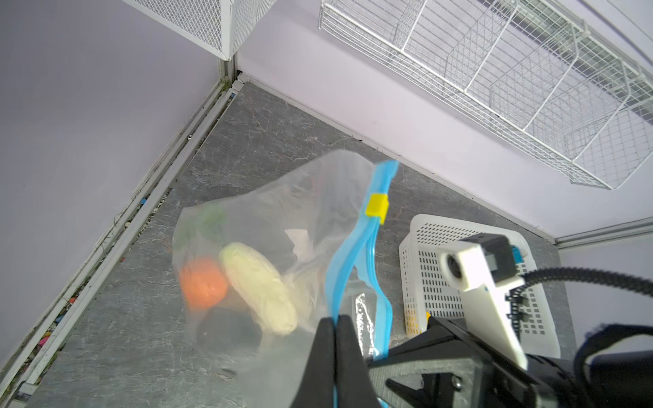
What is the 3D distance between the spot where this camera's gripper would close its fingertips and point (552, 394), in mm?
153

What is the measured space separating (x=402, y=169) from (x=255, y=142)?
15.96 inches

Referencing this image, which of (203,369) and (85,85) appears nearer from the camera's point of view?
(85,85)

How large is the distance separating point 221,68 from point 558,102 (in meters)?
0.741

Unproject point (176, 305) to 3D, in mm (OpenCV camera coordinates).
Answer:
(-254, 161, 378)

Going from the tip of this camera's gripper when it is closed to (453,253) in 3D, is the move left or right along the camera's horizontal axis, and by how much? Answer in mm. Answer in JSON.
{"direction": "right", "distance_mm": 99}

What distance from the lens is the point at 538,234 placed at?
78.9 cm

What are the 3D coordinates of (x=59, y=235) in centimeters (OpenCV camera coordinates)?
(-37.8, 4.5, 32.0)

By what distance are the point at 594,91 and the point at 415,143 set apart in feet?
1.102

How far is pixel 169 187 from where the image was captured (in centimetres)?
44.1

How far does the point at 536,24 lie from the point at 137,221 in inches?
28.63

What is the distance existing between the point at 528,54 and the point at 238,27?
47.4 centimetres

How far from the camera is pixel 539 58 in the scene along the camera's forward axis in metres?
0.401

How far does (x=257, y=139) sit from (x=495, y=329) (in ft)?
1.706

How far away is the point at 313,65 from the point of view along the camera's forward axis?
1.790 feet

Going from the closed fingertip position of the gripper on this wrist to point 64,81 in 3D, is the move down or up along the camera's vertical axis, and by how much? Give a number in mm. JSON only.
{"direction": "up", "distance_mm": 175}

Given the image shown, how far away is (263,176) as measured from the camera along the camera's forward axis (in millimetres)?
509

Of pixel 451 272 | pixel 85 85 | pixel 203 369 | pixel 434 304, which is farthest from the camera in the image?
pixel 434 304

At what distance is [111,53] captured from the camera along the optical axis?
0.296 m

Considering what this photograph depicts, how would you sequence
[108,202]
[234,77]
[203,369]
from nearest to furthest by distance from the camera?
[203,369], [108,202], [234,77]

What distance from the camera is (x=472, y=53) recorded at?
1.403 feet

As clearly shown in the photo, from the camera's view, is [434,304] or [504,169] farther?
[504,169]

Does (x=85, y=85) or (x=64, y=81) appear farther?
(x=85, y=85)

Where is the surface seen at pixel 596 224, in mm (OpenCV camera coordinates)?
(825, 68, 712)

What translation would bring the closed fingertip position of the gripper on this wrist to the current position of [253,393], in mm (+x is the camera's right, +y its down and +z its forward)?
(-124, 239, 275)

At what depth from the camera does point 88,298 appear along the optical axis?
34.7 cm

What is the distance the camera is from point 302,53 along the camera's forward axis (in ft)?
1.733
